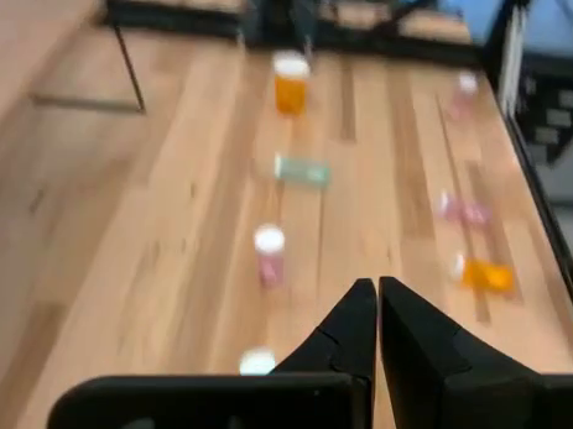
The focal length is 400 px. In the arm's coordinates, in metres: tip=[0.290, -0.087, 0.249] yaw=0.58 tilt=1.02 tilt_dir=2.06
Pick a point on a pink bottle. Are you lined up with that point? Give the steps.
Pink bottle: at (269, 236)
Spot straight below the gripper: below the image
Offset right in the image ≈ -0.044 m
Offset up in the image ≈ 0.161 m
Image right, in the arm's axes = (cos(yaw), sin(yaw)) = (cos(0.58), sin(0.58)) = (0.836, 0.548)
Image up, in the arm's axes = (-sin(yaw), cos(yaw)) = (-0.548, 0.836)
Move = offset right × image right + offset up × image up = -0.044 × (0.836, 0.548) + 0.161 × (-0.548, 0.836) = (-0.125, 0.110) m
Goal = tip + move = (0.290, -0.087) + (-0.125, 0.110) = (0.165, 0.023) m
Distance to move = √((-0.125)² + 0.110²) = 0.167 m
Lined up (within 0.02 m)? 0.167 ≥ 0.02, so no
